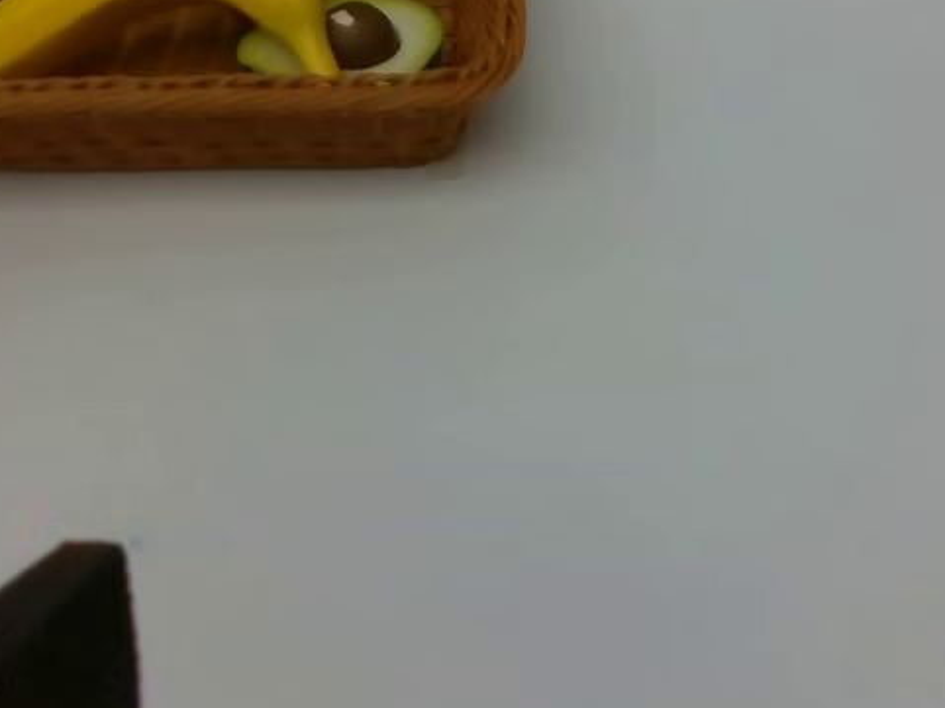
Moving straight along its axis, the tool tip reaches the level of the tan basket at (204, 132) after 37.1 cm.
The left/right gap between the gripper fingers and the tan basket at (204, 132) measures 12.9 cm to the left.
